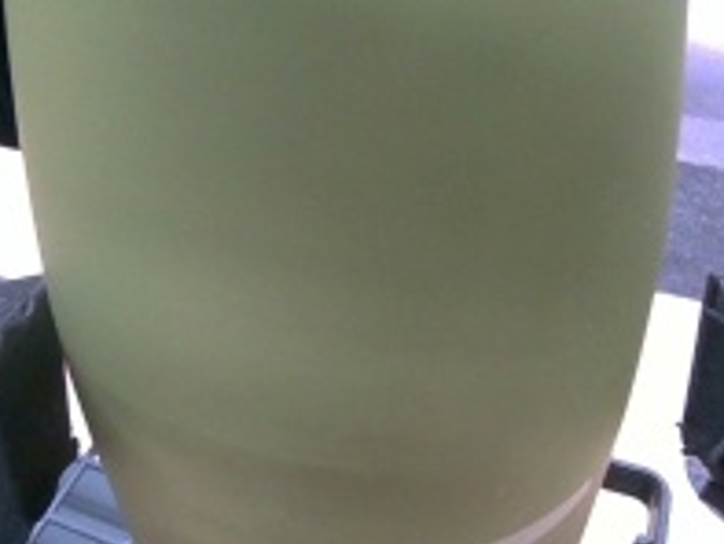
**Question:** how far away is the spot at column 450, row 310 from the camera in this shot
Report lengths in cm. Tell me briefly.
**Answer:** It's roughly 5 centimetres from the lens.

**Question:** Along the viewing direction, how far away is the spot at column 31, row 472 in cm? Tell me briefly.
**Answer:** Its depth is about 8 centimetres.

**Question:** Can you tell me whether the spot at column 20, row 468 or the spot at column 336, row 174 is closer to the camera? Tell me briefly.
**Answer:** The spot at column 336, row 174, by the look of it.

